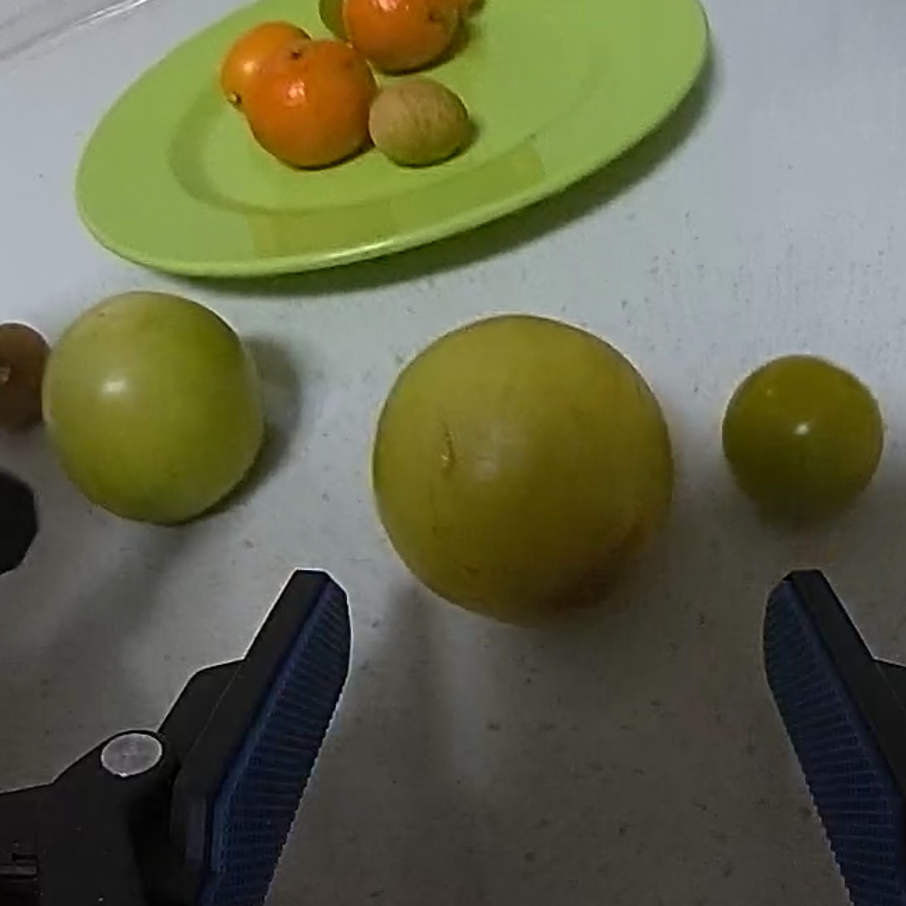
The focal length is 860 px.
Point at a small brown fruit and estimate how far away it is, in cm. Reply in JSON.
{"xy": [4, 377], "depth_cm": 19.1}
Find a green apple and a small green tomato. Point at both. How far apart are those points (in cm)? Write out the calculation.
Green apple: pixel (152, 404), depth ≈ 15.2 cm
Small green tomato: pixel (803, 438), depth ≈ 14.2 cm
Difference across the image ≈ 12.0 cm
Depth difference = 15.2 - 14.2 = 1.0 cm
Total distance = √(difference across the image² + depth difference²) = √(12.0² + 1.0²) = 12.0 cm
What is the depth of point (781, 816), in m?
0.12
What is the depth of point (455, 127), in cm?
24.0
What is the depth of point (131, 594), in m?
0.16
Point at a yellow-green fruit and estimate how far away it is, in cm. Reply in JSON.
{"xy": [524, 467], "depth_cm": 12.1}
